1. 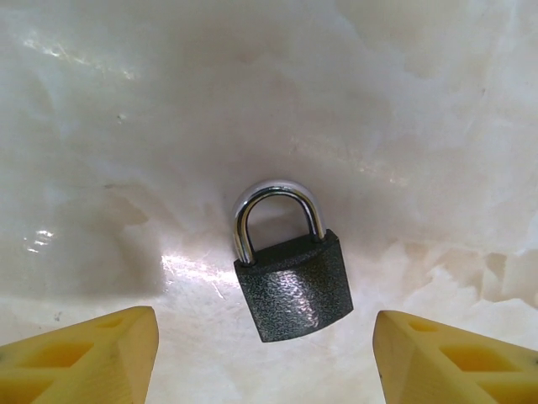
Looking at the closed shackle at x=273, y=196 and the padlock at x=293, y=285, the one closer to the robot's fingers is the padlock.
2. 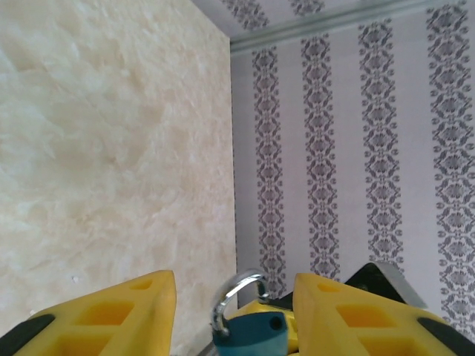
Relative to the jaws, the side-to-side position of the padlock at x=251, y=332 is 0.8 cm right.
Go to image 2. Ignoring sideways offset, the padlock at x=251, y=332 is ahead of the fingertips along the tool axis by 2.6 cm.
